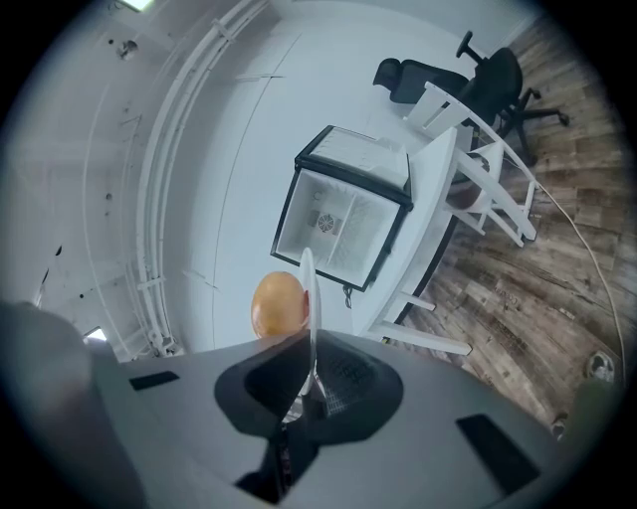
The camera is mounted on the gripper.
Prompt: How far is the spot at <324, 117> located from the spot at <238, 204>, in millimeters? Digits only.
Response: 1116

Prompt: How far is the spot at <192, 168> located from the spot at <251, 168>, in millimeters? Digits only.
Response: 827

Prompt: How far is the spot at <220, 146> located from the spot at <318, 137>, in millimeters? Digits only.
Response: 1291

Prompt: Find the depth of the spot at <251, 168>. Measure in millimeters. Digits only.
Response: 1233

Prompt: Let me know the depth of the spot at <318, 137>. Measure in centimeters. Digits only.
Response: 59.3

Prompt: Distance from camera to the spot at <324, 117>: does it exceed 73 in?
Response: no

